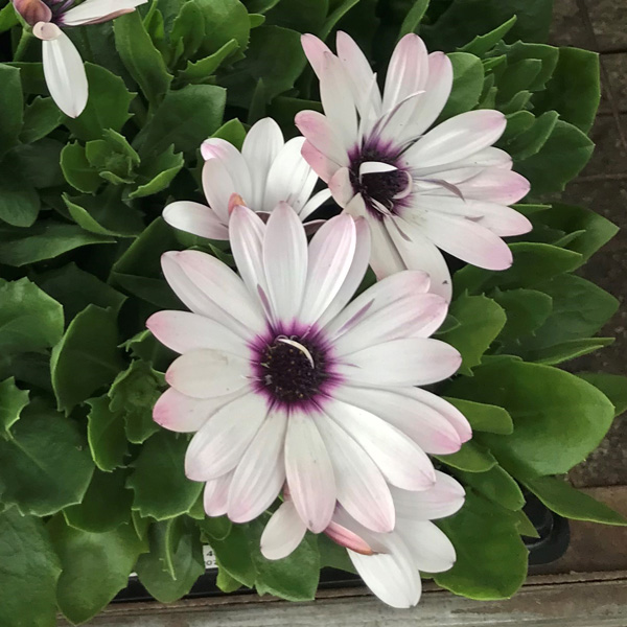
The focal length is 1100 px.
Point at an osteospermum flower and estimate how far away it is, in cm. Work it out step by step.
Location: (303, 372)
Edge pixels: (203, 253), (394, 523)
Span in pixels = √((394 − 203)² + (523 − 253)²) = 331 px
True span ≈ 6.8 cm
Distance from the camera = focal length × true span ÷ span in pixels = 1100 × 6.8 ÷ 331 = 22.6 cm
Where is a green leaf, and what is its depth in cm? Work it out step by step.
Location: (539, 416)
Edge pixels: (458, 378), (598, 443)
Span in pixels = √((598 − 458)² + (443 − 378)²) = 154 px
True span ≈ 4.1 cm
Distance from the camera = focal length × true span ÷ span in pixels = 1100 × 4.1 ÷ 154 = 29.3 cm
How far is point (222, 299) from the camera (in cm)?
22.5
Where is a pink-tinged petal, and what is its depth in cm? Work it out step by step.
Location: (405, 416)
Edge pixels: (340, 387), (461, 444)
Span in pixels = √((461 − 340)² + (444 − 387)²) = 134 px
True span ≈ 2.8 cm
Distance from the camera = focal length × true span ÷ span in pixels = 1100 × 2.8 ÷ 134 = 23.0 cm
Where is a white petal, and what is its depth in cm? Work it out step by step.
Location: (400, 363)
Edge pixels: (335, 369), (461, 358)
Span in pixels = √((461 − 335)² + (369 − 358)²) = 126 px
True span ≈ 2.6 cm
Distance from the camera = focal length × true span ÷ span in pixels = 1100 × 2.6 ÷ 126 = 22.7 cm
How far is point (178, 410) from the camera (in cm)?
21.7
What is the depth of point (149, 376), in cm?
27.1
